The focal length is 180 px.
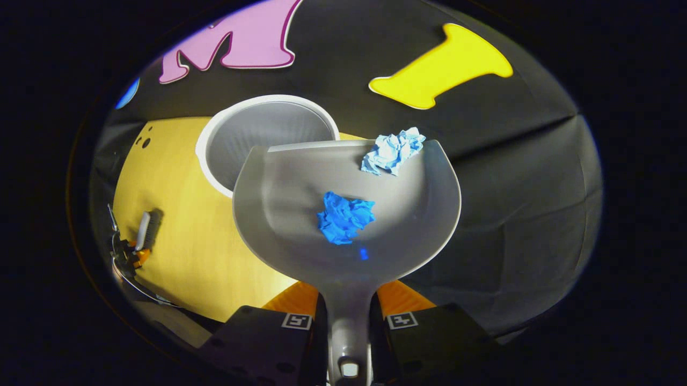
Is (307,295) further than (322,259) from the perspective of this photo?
No

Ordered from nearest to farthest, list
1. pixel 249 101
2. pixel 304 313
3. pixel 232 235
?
1. pixel 304 313
2. pixel 249 101
3. pixel 232 235

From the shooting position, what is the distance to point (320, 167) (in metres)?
0.174

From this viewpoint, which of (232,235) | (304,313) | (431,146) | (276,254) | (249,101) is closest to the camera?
(304,313)

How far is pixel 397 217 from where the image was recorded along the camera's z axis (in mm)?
158

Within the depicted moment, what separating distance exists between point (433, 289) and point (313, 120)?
917 mm

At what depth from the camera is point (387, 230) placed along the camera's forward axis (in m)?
0.155

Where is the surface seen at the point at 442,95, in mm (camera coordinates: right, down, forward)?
(210, -248, 259)

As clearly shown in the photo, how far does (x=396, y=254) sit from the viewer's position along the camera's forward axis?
13.6cm

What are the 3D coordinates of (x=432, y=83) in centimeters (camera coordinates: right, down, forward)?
(17.3, -25.3, 23.2)

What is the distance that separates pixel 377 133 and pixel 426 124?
166 millimetres

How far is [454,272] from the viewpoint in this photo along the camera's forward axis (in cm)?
56.8

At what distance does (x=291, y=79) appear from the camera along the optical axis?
264mm

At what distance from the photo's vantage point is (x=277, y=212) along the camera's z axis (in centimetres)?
15.9

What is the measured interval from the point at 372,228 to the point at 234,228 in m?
0.400

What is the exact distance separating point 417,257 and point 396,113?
401 mm

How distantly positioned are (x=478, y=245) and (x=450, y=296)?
0.325 metres

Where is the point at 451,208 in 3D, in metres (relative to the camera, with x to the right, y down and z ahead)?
(0.089, 0.010, 0.122)

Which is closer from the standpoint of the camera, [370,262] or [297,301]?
[297,301]

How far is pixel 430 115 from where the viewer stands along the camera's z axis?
1.155ft

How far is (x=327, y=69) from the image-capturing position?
236mm

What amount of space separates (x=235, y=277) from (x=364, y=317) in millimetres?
437
